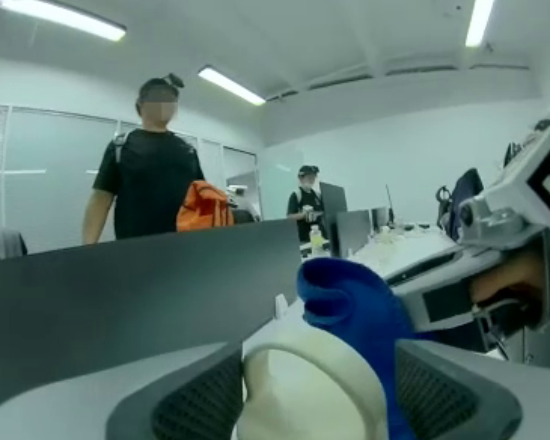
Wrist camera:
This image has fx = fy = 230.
- the spot at pixel 264,92 distance from viewpoint: 405 cm
- range to the spot at pixel 401,216: 317 cm
- true distance the spot at pixel 264,92 to the spot at pixel 445,234: 395 cm
- the spot at pixel 377,217 camera depth: 197 cm
- the spot at pixel 275,172 camera range: 416 cm
- est. distance the spot at pixel 401,216 to the spot at pixel 341,27: 282 cm
- depth reading for the spot at pixel 445,234: 136 cm
- the spot at pixel 308,118 ↔ the spot at pixel 377,217 distance: 269 cm
